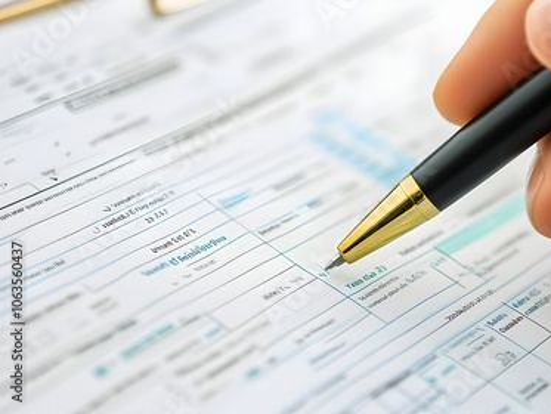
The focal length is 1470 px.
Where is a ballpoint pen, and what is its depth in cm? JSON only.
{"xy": [467, 158], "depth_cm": 29.5}
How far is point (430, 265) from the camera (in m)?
0.307
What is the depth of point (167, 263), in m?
0.297
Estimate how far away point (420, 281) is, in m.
0.303
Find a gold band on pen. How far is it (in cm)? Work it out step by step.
Position in the image: (389, 221)
Opposite edges: (341, 256), (424, 194)
Apparent span = sqrt((424 - 341)^2 + (256 - 194)^2) = 104 px
True span ≈ 2.1 cm
Distance from the camera = focal length * true span / apparent span = 1470 * 2.1 / 104 = 29.7 cm
